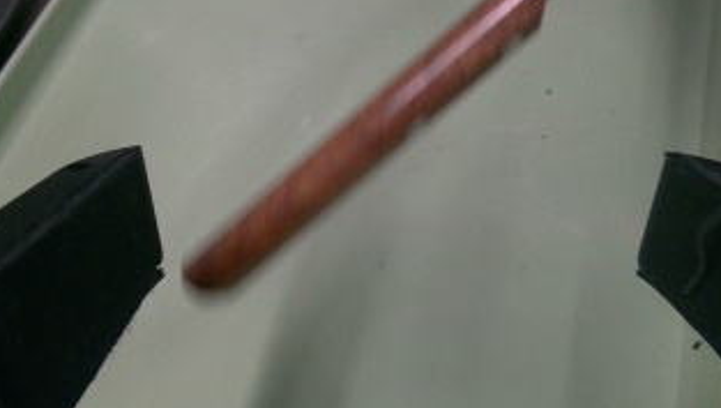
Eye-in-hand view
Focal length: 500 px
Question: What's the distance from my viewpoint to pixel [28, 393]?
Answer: ~61 millimeters

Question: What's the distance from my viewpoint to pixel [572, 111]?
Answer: ~202 millimeters

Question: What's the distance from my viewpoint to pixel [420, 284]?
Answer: ~173 millimeters

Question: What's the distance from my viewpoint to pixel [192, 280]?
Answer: ~113 millimeters

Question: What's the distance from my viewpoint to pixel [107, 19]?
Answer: ~202 millimeters

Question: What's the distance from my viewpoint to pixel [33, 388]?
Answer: ~62 millimeters

